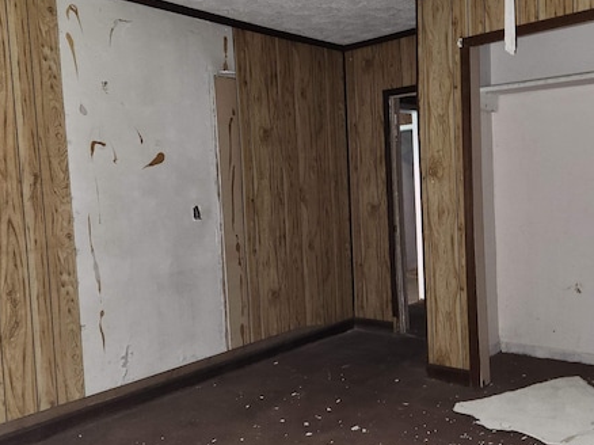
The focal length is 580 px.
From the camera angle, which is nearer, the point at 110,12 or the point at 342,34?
the point at 110,12

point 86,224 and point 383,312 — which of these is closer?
point 86,224

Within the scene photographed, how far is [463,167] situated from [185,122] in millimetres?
2007

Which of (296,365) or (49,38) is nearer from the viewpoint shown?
(49,38)

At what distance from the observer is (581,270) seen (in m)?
4.24

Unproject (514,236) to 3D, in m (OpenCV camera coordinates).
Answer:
(1.78, 0.12, 4.59)

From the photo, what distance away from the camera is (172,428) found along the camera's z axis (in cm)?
356

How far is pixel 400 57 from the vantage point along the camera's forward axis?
5138 mm

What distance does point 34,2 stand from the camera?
3471 millimetres

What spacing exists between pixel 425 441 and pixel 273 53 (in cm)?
330

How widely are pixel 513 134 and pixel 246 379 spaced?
2.84 meters

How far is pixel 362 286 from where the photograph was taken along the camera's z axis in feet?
18.5

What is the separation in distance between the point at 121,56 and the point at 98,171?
0.78m

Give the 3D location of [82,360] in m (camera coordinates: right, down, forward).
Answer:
(-1.31, 0.84, 3.68)

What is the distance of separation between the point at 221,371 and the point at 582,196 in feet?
10.0

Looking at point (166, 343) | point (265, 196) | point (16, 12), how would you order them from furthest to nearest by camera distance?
point (265, 196)
point (166, 343)
point (16, 12)

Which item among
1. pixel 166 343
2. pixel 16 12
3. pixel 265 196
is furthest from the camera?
pixel 265 196

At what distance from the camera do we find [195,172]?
4333mm

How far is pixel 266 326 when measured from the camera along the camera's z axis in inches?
192

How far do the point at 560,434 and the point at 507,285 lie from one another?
1.75 meters

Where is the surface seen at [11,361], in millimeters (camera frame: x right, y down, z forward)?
(-1583, 774, 3377)

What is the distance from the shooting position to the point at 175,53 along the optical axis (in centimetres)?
418

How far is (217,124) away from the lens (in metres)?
4.48
